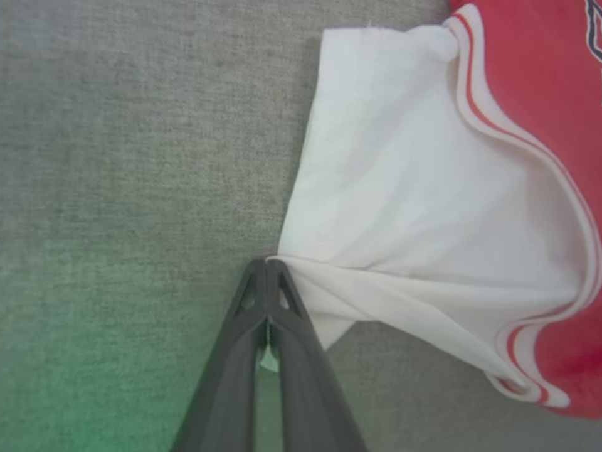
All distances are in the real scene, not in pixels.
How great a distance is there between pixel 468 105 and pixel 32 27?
0.158 meters

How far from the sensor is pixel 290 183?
0.112 m

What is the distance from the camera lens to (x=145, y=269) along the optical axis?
0.315ft

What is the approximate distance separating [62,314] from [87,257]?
1.9 centimetres

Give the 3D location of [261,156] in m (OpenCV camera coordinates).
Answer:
(-0.014, -0.025, 0.109)

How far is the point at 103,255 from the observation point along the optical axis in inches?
3.65

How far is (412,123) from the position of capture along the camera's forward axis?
120 millimetres

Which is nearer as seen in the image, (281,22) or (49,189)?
(49,189)

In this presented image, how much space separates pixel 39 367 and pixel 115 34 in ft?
0.355

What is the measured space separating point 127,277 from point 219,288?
0.030 meters

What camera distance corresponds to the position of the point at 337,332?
0.343ft

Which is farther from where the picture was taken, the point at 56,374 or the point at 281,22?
the point at 281,22

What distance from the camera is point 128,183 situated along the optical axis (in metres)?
0.096

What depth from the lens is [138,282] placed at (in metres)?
0.095

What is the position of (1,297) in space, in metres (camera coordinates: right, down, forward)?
(-0.091, 0.022, 0.083)

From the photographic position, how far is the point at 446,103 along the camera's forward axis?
13.2 cm
